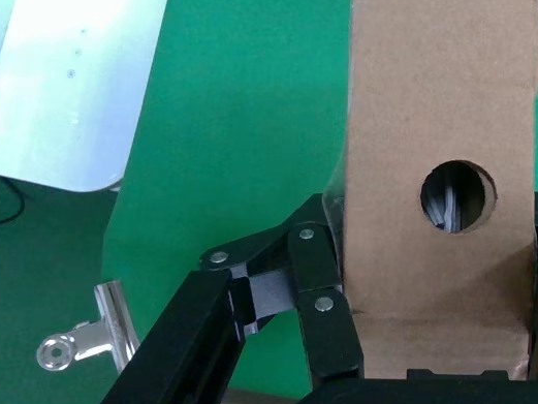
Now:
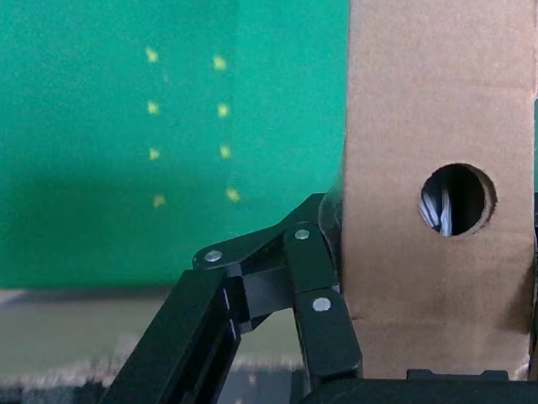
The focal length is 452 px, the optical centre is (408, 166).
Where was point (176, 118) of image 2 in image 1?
hidden
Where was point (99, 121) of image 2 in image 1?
[290, 185]
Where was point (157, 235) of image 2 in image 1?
hidden
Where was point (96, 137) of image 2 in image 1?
[283, 207]
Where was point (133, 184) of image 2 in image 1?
hidden
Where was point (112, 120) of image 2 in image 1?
[305, 185]
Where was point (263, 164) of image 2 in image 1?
hidden
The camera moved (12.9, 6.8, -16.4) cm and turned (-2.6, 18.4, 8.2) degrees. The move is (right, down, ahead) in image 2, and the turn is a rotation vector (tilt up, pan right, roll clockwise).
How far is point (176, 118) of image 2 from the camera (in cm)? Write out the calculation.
Match in image 1: hidden, so can't triangulate
Depth by eye ≈ 49.2 cm
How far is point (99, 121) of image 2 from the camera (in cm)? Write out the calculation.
Match in image 1: (290, 185)
Lens distortion: small
Without the rotation = (290, 185) rotated by (2.6, -18.4, -8.2) degrees = (118, 196)
Disparity in y = 196 − 121 = 75 px
Pixels from centre = 196 − 166 = 30 px
Depth = (focal length × move down − pixels from centre × move ahead) ÷ disparity = (452 × 6.8 − 30 × (-16.4)) ÷ 75 = (3073.6 − (-492)) ÷ 75 = 3565.6 ÷ 75 = 47.5 cm
